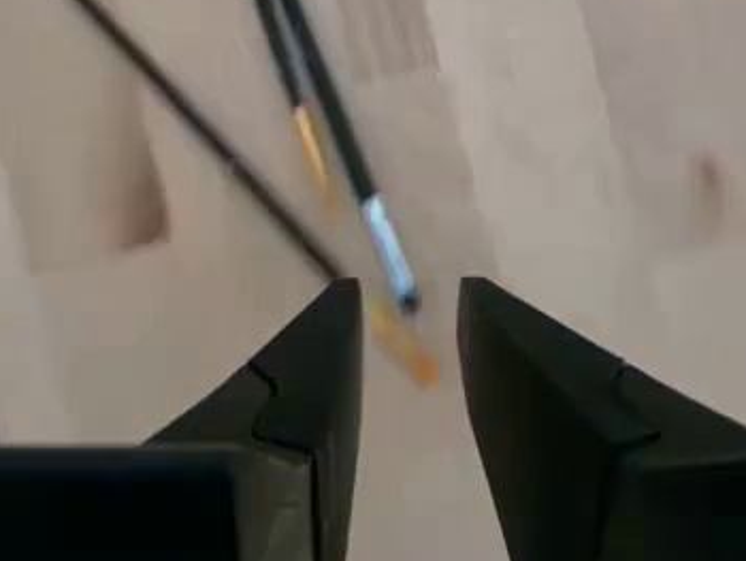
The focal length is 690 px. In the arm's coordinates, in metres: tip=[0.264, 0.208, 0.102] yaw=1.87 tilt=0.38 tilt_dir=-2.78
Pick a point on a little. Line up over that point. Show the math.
Little: at (388, 248)
Going straight down, the gripper lands at: (382, 255)
Error right in the image ~ 0.003 m
Error up in the image ~ 0.002 m
Image right, in the arm's axes = (cos(yaw), sin(yaw)) = (cos(1.87), sin(1.87)) = (-0.295, 0.956)
Image up, in the arm's axes = (-sin(yaw), cos(yaw)) = (-0.956, -0.295)
Move = error right * image right + error up * image up = 0.003 * (-0.295, 0.956) + 0.002 * (-0.956, -0.295) = (-0.003, 0.002) m
New position = tip + move = (0.264, 0.208) + (-0.003, 0.002) = (0.261, 0.210) m
Length of the move = sqrt((-0.003)**2 + 0.002**2) = 0.004 m
Lined up to begin with (within 0.02 m)? 0.004 < 0.02, so yes
